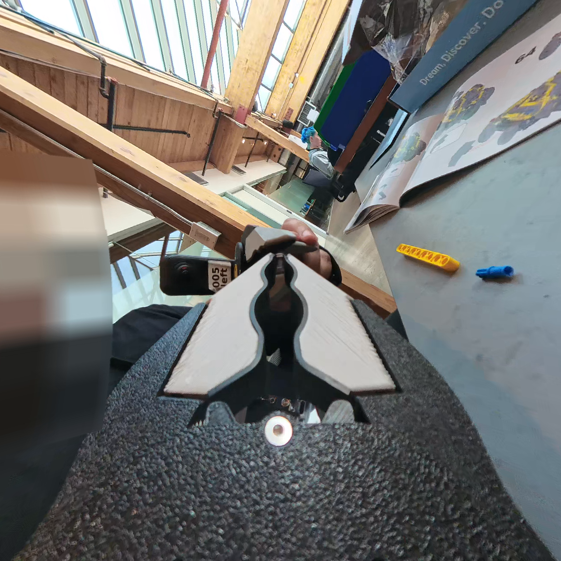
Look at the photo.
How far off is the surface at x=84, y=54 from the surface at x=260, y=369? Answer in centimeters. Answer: 329.7 cm
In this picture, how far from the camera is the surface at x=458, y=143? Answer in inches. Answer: 8.1 in
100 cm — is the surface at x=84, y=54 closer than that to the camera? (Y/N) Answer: N
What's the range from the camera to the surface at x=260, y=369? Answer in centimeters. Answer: 7.2 cm
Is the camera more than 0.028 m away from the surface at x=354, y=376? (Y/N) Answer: Y
